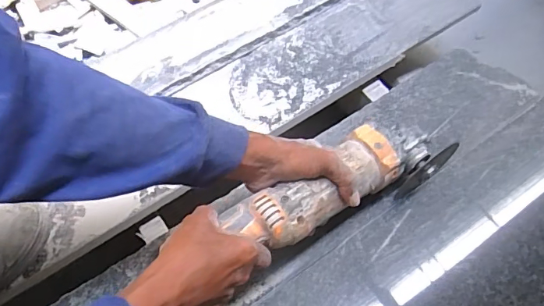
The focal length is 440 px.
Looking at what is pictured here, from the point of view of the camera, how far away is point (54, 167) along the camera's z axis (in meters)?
0.329

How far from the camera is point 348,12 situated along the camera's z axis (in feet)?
2.370

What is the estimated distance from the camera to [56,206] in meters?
0.575

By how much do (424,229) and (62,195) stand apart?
1.347 feet

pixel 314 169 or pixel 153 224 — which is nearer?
pixel 314 169

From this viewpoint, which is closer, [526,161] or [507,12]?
[526,161]

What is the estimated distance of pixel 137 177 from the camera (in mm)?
368

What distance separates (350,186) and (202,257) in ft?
0.566

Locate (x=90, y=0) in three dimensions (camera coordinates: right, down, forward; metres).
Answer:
(-0.715, -0.599, 1.735)

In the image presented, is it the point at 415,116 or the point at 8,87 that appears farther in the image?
the point at 415,116

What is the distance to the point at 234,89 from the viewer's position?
0.661 meters

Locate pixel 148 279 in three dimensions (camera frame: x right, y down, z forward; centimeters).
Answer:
(-9.6, 9.8, 34.3)

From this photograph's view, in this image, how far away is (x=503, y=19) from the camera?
0.894 metres

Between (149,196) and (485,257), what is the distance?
42.4 centimetres

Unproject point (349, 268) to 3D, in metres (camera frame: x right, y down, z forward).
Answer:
(0.093, 0.137, 0.528)

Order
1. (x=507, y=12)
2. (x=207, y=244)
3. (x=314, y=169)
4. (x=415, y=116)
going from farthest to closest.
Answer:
(x=507, y=12), (x=415, y=116), (x=314, y=169), (x=207, y=244)

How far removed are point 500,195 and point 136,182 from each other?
0.446 metres

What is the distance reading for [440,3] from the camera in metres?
0.697

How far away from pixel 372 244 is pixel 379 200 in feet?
0.192

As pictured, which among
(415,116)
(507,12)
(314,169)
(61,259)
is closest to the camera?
(314,169)

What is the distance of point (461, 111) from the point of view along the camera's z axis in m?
0.619

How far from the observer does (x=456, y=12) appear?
2.297 ft

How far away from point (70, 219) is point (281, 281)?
0.284m
